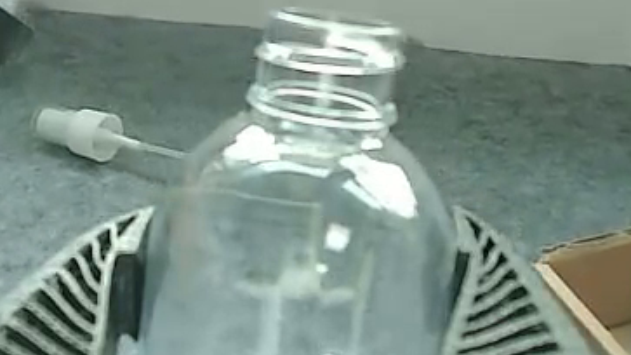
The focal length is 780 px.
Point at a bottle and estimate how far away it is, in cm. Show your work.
Location: (303, 241)
Edges: (146, 246), (453, 273)
Apparent size = √((453 - 146)² + (273 - 246)²) = 308 px
True size ≈ 5.2 cm
Distance = focal length × true size / apparent size = 780 × 5.2 / 308 = 13.2 cm
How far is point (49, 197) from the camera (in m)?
0.348
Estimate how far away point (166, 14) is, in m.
0.508
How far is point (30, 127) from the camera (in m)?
0.397
